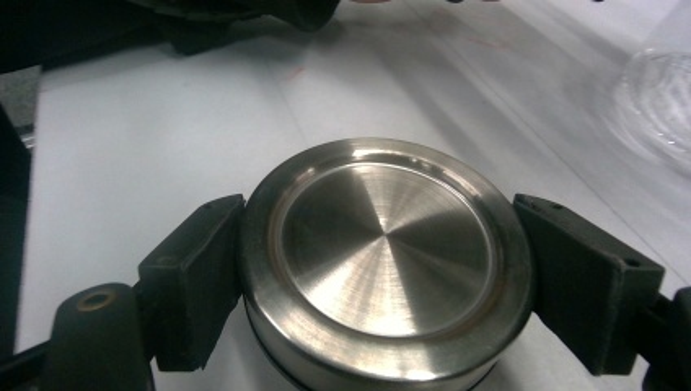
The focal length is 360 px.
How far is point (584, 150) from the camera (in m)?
0.147
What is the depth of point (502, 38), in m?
0.190
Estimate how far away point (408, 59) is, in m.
0.180
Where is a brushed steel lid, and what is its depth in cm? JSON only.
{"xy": [387, 266], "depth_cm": 7.6}
